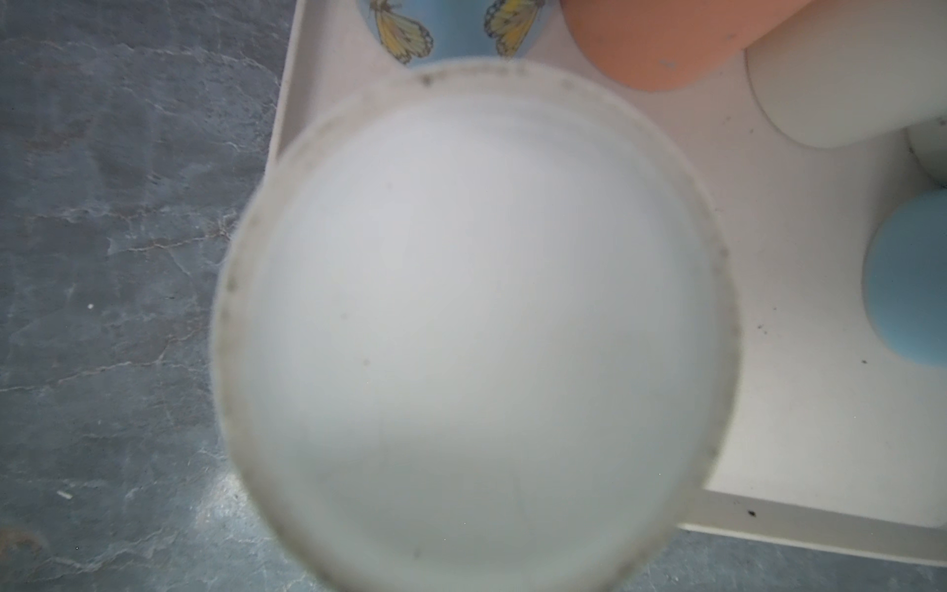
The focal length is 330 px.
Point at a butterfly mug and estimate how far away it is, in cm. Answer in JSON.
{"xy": [425, 31], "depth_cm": 10.9}
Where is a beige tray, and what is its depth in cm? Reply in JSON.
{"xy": [830, 475], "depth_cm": 16.5}
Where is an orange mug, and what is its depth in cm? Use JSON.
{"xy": [656, 44], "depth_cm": 12.1}
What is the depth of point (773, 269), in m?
0.16
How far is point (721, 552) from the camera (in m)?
0.17
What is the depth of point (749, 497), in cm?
16.1
